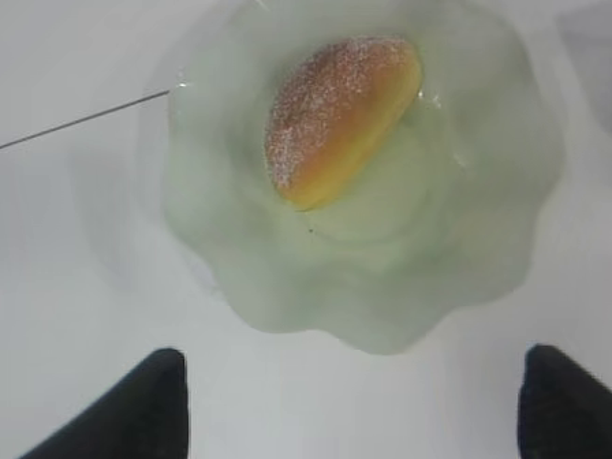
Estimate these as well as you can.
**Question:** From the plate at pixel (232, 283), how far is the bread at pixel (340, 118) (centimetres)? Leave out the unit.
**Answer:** 10.6

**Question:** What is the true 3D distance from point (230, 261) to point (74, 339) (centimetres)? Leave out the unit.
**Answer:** 11.9

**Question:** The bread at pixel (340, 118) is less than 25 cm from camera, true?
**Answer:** no

